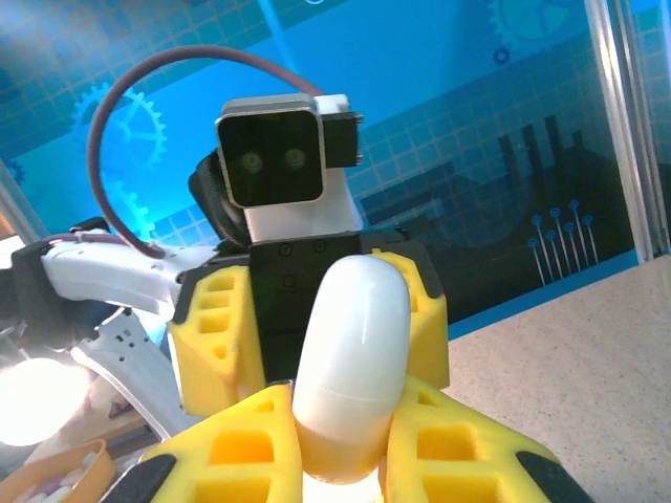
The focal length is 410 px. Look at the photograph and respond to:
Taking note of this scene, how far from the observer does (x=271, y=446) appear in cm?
6.9

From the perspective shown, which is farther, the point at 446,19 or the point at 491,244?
the point at 491,244

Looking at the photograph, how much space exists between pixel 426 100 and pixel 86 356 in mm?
618

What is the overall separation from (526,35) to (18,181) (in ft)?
2.96

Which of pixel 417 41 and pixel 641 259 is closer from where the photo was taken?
pixel 417 41

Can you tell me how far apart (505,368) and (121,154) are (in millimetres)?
722

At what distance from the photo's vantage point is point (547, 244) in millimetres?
782

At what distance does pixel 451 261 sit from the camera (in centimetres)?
78.2

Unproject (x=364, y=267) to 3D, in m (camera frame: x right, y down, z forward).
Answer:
(0.005, 0.002, 0.082)

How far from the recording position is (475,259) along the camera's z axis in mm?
783

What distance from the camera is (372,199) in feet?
2.43

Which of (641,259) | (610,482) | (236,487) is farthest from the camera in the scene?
(641,259)

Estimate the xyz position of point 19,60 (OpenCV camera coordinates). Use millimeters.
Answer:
(-508, -313, 650)

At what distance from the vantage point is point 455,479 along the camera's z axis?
0.187 ft

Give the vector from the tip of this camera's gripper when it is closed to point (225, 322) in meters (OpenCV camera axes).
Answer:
(-0.040, -0.011, 0.051)

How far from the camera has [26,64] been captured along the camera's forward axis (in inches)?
25.67

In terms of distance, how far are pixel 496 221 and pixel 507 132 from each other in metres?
0.16

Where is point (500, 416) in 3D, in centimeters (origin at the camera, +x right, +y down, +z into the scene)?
(22.0, 21.7, 54.9)

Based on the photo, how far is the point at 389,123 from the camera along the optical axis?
704 mm

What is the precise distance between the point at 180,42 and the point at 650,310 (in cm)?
84.3

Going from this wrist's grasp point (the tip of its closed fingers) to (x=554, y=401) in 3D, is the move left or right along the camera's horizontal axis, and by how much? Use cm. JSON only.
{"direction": "right", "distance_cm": 28.4}

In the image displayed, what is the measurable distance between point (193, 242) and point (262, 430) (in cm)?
72.1

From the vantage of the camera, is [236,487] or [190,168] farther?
[190,168]

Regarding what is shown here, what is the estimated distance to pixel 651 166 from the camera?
27.99 inches

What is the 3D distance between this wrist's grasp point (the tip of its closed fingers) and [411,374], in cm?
4.2

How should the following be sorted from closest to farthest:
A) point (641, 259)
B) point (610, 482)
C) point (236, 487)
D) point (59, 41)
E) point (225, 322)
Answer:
point (236, 487), point (225, 322), point (610, 482), point (59, 41), point (641, 259)

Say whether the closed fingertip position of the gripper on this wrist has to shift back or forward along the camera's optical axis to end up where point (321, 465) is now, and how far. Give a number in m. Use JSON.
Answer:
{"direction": "back", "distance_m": 0.034}
